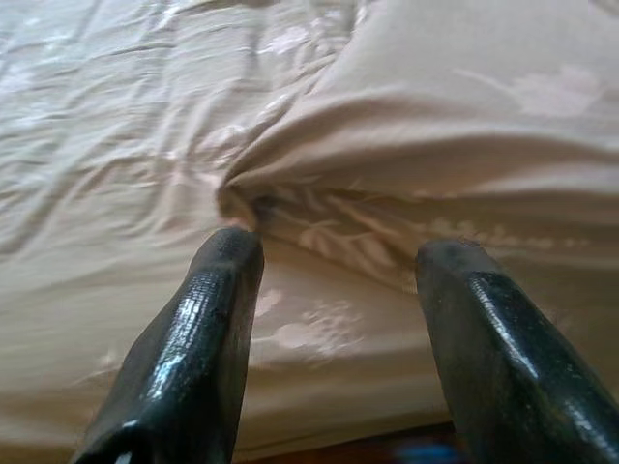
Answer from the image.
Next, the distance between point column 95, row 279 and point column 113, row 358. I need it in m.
Roughly 0.088 m

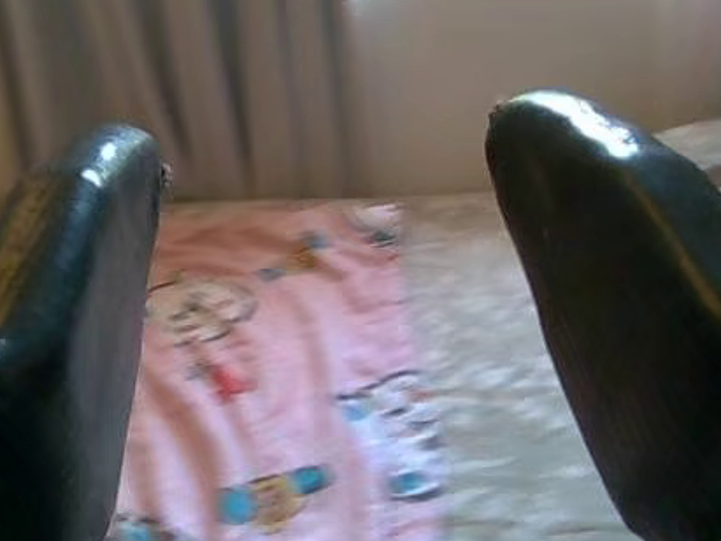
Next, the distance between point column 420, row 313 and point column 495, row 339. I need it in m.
Roughly 0.116 m

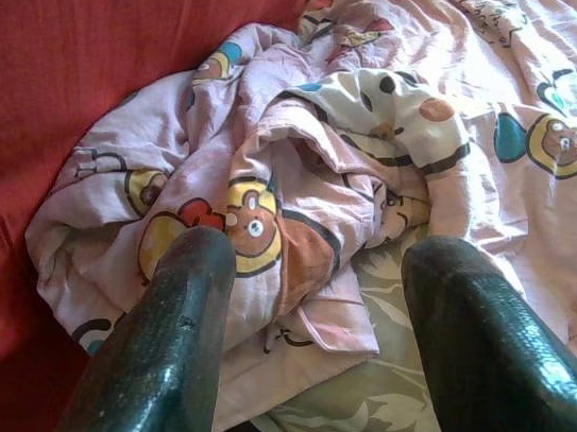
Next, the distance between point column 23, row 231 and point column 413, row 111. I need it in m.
Roughly 0.362 m

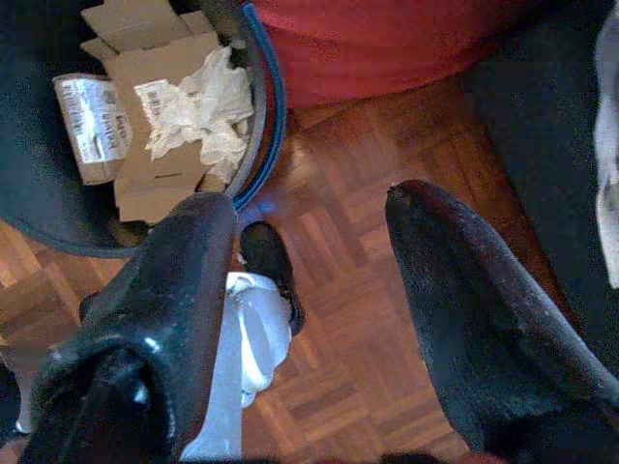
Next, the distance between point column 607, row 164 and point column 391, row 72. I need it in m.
Roughly 0.271 m

